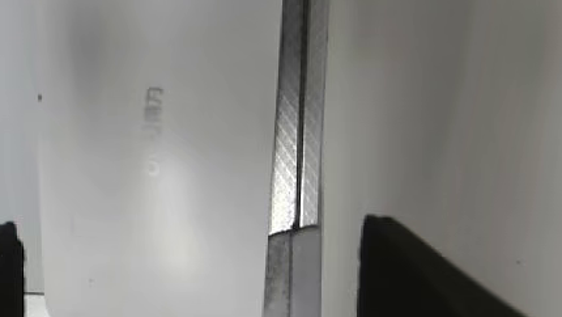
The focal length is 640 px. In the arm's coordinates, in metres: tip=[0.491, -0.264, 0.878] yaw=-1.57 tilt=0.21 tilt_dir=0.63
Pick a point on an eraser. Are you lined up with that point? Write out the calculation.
Eraser: pixel (158, 93)
Where the gripper would land: (207, 177)
Error right in the picture ~ -0.013 m
Error up in the picture ~ 0.022 m
Picture right, in the arm's axes = (cos(yaw), sin(yaw)) = (cos(-1.57), sin(-1.57)) = (0.001, -1.000)
Picture up, in the arm's axes = (-sin(yaw), cos(yaw)) = (1.000, 0.001)
Move = error right * picture right + error up * picture up = -0.013 * (0.001, -1.000) + 0.022 * (1.000, 0.001) = (0.022, 0.013) m
New position = tip + move = (0.491, -0.264) + (0.022, 0.013) = (0.513, -0.251) m
Length of the move = sqrt(0.022**2 + 0.013**2) = 0.026 m
Lined up (within 0.02 m)? 0.026 >= 0.02, so no
